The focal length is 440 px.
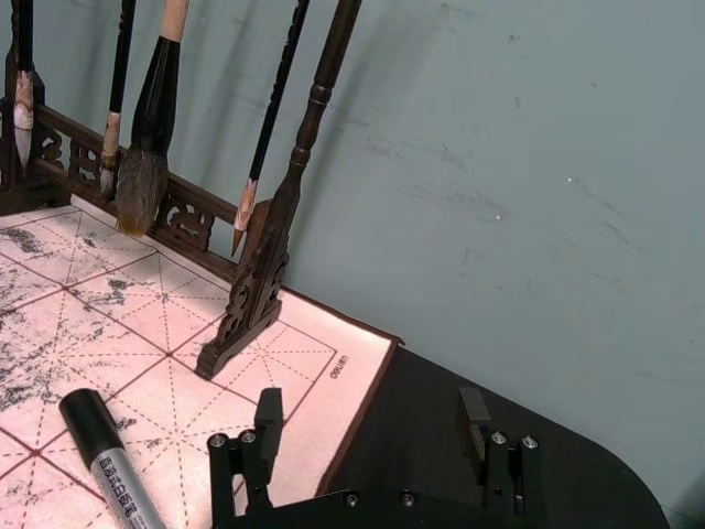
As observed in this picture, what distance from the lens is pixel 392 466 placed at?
0.982 ft

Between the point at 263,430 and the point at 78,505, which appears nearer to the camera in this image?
the point at 263,430

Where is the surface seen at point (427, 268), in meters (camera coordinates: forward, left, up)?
(0.423, -0.076, -0.004)

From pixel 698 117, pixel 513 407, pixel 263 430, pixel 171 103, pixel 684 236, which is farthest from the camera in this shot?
pixel 513 407

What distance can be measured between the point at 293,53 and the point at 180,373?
228mm

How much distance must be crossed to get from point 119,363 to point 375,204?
253 millimetres

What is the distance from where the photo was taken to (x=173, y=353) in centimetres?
32.3

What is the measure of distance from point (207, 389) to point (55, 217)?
0.26m

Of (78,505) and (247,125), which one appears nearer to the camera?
(78,505)

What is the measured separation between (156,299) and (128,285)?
0.03 m

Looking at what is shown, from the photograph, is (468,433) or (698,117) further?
(698,117)

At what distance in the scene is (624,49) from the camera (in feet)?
1.08

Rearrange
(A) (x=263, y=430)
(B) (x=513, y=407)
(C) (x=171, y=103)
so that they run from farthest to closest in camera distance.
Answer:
1. (B) (x=513, y=407)
2. (C) (x=171, y=103)
3. (A) (x=263, y=430)

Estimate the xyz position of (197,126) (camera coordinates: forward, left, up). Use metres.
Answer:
(0.437, 0.154, 0.140)

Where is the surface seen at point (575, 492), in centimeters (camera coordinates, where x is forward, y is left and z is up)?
(34.6, -18.2, -18.4)

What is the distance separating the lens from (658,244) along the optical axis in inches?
14.43

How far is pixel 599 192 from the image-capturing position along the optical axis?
0.37 m

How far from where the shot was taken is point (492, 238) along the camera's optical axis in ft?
1.31

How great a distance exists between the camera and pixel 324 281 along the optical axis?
457 millimetres

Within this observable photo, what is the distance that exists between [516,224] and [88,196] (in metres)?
0.37

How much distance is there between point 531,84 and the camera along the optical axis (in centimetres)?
35.3

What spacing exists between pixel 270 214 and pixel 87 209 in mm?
265

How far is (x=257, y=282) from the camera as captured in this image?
1.049 feet
